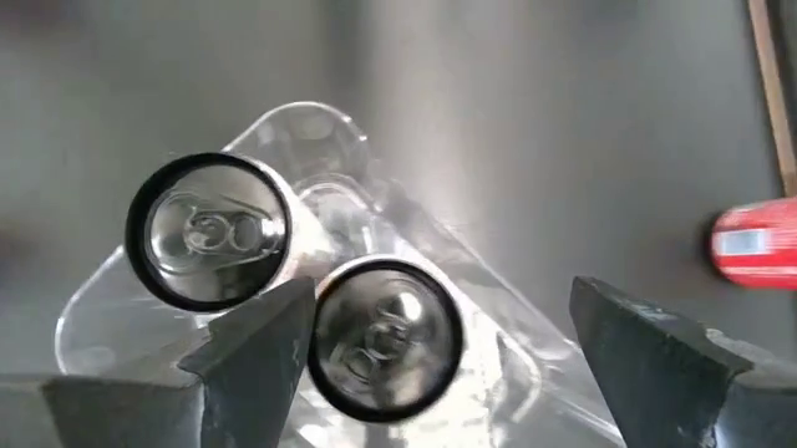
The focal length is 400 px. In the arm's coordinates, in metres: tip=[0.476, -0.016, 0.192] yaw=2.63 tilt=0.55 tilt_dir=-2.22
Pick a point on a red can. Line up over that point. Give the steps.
Red can: pixel (754, 232)
Where the gripper would land: (427, 295)
Offset right in the image ≈ 0.249 m
Offset up in the image ≈ 0.046 m
Image right, in the arm's axes = (cos(yaw), sin(yaw)) = (cos(2.63), sin(2.63)) = (-0.872, 0.490)
Image up, in the arm's axes = (-sin(yaw), cos(yaw)) = (-0.490, -0.872)
Move = offset right * image right + offset up * image up = 0.249 * (-0.872, 0.490) + 0.046 * (-0.490, -0.872) = (-0.240, 0.082) m
Target = tip + move = (0.476, -0.016) + (-0.240, 0.082) = (0.236, 0.066) m
Length of the move = sqrt((-0.240)^2 + 0.082^2) = 0.254 m
Lined up already (within 0.02 m)? 0.254 >= 0.02, so no
